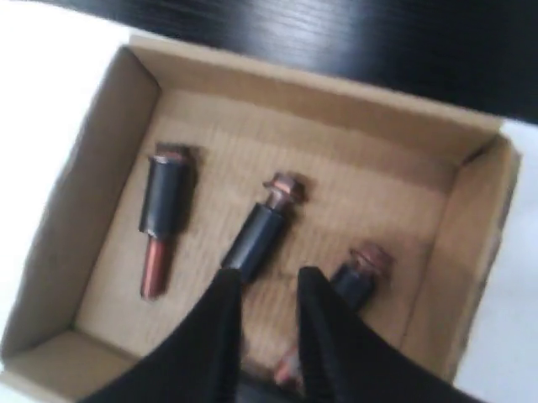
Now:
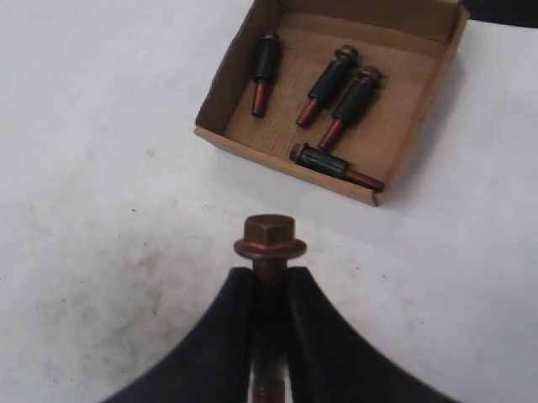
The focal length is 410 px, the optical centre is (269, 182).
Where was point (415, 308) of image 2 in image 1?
out of view
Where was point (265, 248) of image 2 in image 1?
moved
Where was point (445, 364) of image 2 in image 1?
out of view
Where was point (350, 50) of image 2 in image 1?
[290, 186]
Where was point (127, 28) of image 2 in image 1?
out of view
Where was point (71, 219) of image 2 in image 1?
out of view
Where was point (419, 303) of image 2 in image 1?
out of view
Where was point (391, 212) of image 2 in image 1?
out of view
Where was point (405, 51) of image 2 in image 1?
[386, 176]
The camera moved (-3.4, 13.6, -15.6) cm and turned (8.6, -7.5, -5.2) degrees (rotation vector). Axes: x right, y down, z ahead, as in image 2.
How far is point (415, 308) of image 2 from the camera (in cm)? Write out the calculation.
Match in image 1: out of view, so can't triangulate
Depth by eye ≈ 27.8 cm
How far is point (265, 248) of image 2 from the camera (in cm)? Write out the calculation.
Match in image 1: it moved, so can't triangulate
Depth by eye ≈ 10.4 cm
